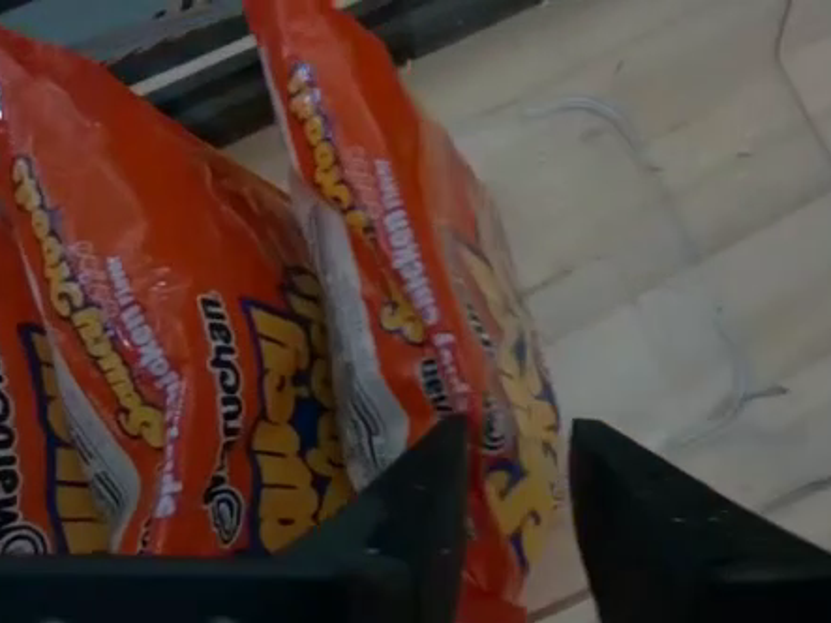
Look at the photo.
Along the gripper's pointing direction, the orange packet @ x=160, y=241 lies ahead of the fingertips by 1.7 cm.
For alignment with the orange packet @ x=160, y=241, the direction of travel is left.
